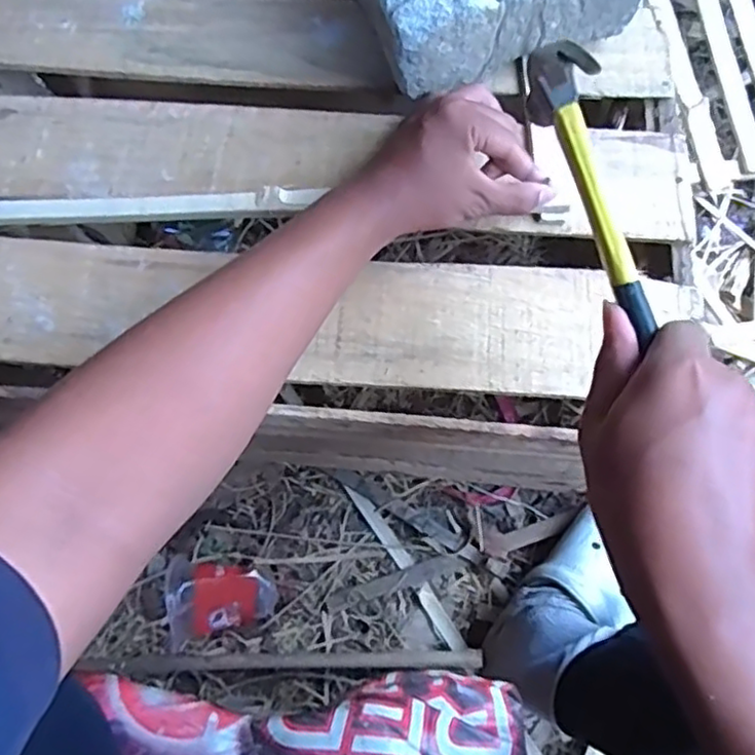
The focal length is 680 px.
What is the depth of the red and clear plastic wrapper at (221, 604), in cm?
70.3
